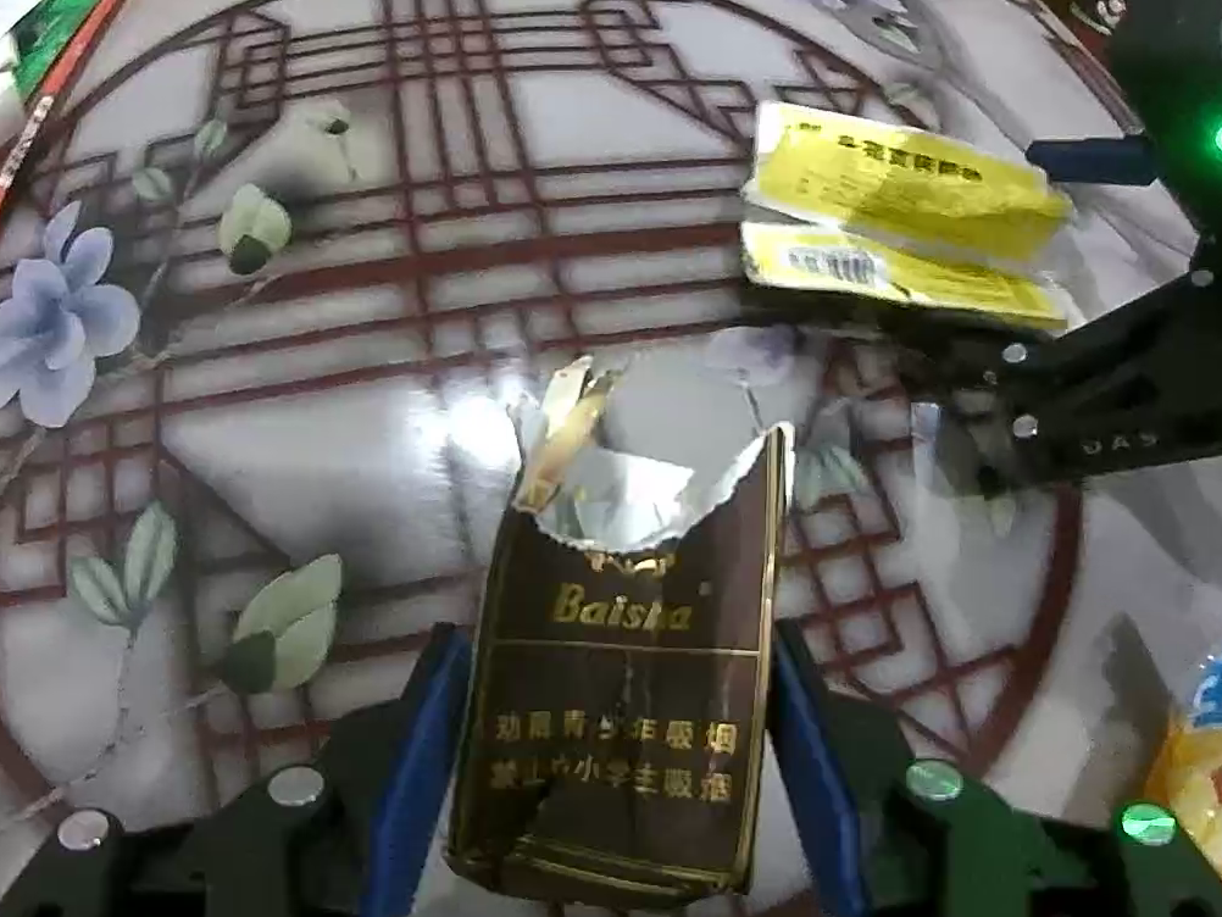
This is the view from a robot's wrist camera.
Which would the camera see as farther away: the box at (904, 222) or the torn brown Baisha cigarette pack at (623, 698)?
the box
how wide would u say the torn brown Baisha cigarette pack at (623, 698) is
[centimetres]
4.4 cm
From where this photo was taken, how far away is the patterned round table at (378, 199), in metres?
0.238 m
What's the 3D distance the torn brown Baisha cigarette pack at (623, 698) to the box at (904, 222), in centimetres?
20.8 cm
